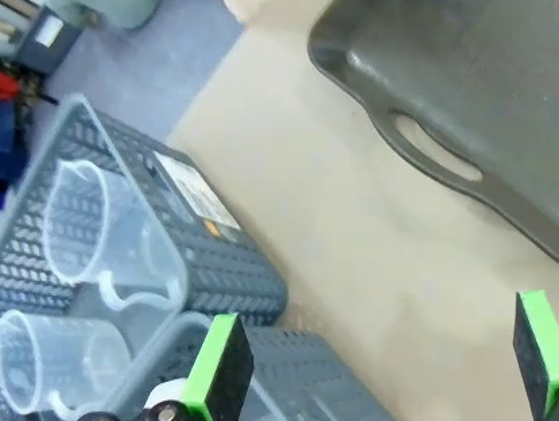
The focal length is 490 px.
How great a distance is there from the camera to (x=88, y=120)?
402 mm

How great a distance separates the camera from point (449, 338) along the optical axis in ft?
1.026

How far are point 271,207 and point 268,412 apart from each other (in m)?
0.170

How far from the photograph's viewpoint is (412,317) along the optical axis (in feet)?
1.083

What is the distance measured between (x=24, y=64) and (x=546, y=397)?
2.898m

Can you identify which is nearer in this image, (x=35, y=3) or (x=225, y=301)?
(x=225, y=301)

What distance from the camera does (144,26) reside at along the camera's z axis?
2146 millimetres

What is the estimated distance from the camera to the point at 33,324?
0.390 m

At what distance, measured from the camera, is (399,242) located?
34.5cm

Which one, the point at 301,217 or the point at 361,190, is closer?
the point at 361,190

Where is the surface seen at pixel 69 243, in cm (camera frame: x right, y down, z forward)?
(-18.5, 3.0, 40.3)

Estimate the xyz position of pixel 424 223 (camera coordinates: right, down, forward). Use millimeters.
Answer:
(103, 10, 336)

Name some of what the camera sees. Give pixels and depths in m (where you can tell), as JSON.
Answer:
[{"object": "grey basket", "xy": [217, 281], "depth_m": 0.313}, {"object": "tray", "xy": [547, 92], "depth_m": 0.293}, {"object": "clear handled beaker", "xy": [104, 234]}]

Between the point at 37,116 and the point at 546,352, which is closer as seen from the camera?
the point at 546,352

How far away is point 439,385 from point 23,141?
110.03 inches

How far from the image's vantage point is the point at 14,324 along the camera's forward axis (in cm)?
41.9

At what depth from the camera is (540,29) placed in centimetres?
30.1

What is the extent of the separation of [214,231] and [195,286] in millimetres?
85
